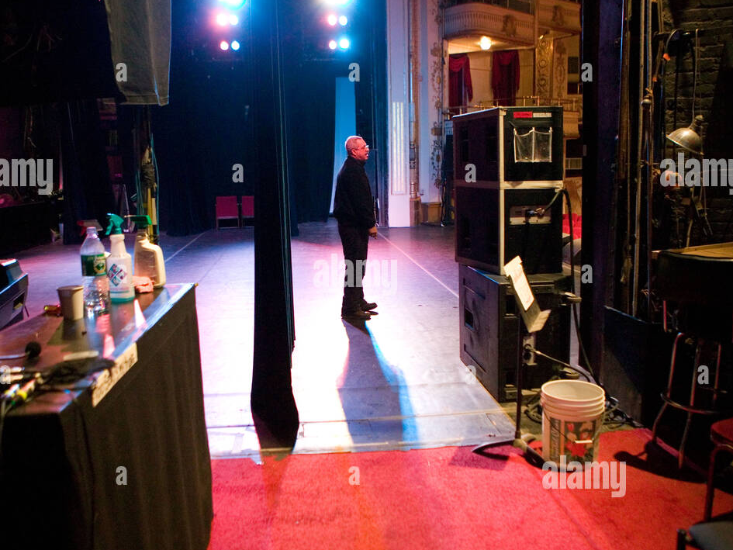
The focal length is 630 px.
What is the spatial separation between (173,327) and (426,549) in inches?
53.3

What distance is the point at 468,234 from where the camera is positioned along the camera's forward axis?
460 cm

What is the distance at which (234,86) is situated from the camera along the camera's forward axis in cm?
1318

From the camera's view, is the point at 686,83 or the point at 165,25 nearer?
the point at 165,25

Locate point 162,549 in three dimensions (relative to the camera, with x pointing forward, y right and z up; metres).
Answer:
(1.81, -0.61, -0.82)

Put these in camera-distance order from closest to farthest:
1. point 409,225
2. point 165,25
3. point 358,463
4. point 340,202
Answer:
point 165,25 → point 358,463 → point 340,202 → point 409,225

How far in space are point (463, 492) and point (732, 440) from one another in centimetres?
117

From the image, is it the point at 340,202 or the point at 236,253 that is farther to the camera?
the point at 236,253

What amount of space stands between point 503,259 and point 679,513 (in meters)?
1.80

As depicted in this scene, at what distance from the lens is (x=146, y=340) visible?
191 cm

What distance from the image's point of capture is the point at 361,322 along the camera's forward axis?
6.01 m

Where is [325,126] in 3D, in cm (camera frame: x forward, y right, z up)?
(1412, -92, 328)

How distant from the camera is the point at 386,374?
4.58m

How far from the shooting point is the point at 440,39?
1361cm

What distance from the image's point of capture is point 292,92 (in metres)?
13.5

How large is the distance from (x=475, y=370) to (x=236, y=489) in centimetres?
209

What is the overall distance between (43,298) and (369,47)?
912 centimetres

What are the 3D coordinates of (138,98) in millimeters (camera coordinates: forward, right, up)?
(2565, -925, 711)

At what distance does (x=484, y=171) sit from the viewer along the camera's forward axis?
4.22m

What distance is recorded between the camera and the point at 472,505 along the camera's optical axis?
2.85m

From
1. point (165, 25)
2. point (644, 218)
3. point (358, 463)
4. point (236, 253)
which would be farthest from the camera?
point (236, 253)

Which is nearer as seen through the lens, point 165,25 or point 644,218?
point 165,25

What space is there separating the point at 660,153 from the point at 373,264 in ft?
17.7
